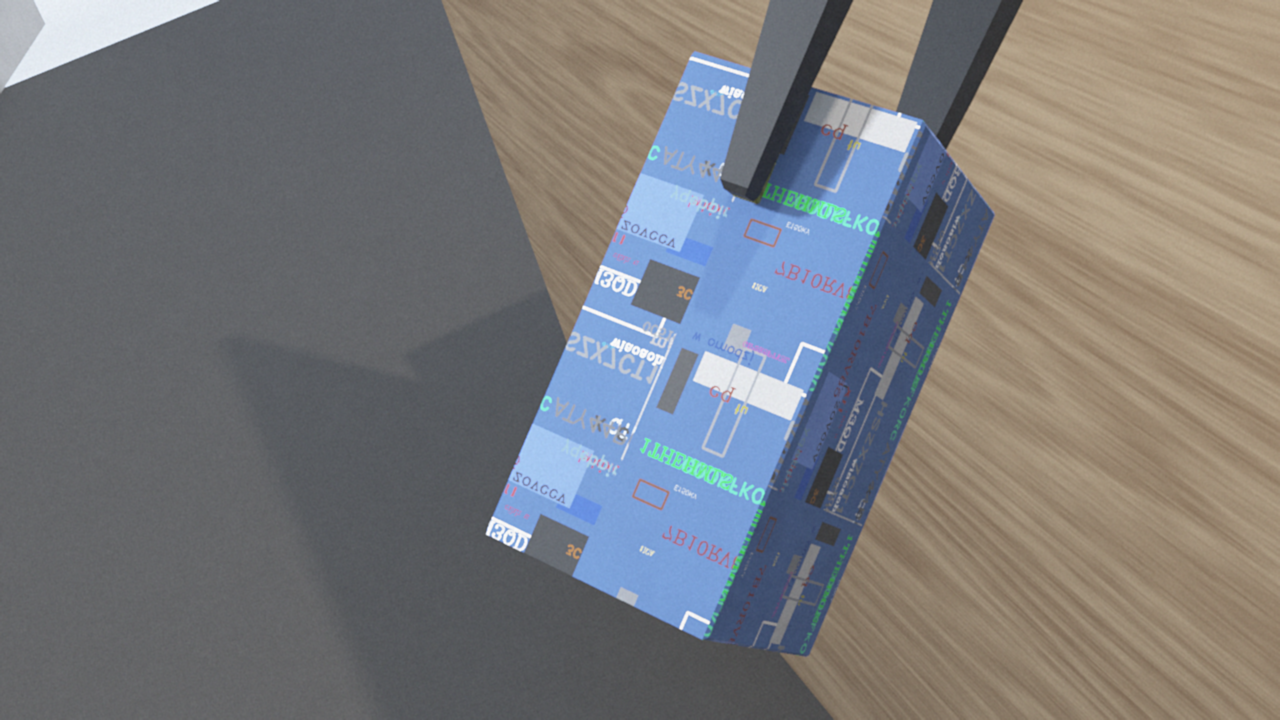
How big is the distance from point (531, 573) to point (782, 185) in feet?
5.856

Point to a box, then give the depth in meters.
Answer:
(746, 366), 0.377 meters

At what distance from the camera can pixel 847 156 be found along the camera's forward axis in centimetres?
37.8

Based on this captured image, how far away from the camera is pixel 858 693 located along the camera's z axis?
161.7 centimetres

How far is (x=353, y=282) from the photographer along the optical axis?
3011mm

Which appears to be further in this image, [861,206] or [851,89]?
[851,89]

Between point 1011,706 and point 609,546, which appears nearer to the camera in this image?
point 609,546

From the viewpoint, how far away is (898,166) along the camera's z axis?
37.2 centimetres

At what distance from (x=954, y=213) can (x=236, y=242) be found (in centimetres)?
304.7

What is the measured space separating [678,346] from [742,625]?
0.212 feet

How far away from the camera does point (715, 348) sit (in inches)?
15.00

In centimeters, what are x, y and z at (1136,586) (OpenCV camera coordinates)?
(26.8, 12.2, 91.7)

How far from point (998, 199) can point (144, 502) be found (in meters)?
1.963

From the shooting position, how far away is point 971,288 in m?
0.946

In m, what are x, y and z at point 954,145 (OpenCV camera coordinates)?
(0.164, -0.112, 0.884)

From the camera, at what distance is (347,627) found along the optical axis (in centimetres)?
214.9

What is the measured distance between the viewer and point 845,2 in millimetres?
373
